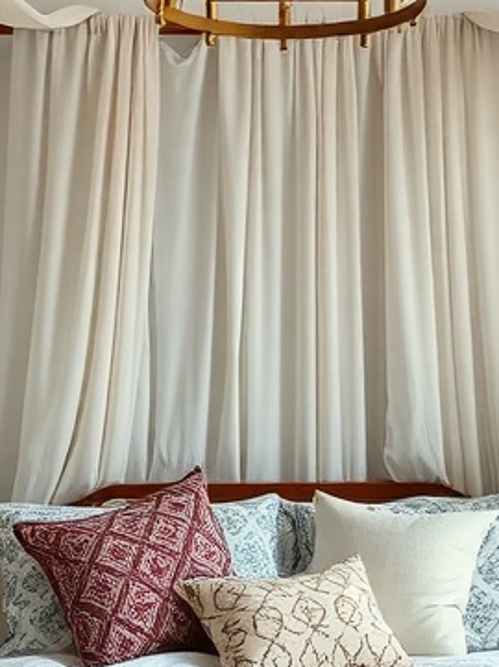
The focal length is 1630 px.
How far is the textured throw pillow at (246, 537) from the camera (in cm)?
444.5
